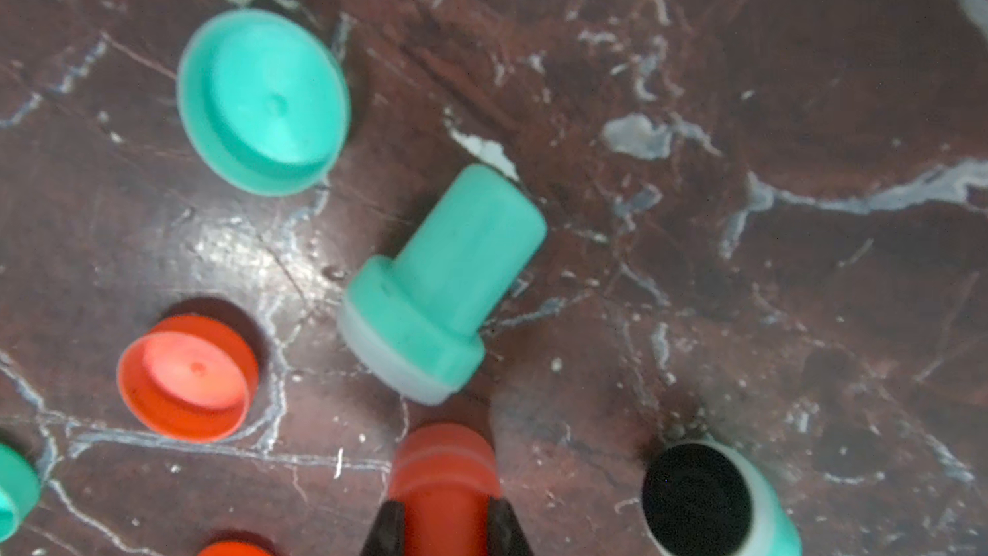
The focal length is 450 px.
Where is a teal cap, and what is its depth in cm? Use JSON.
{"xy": [265, 99], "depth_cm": 7.5}
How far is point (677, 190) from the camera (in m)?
0.09
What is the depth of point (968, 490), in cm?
11.7
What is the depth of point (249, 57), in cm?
7.2
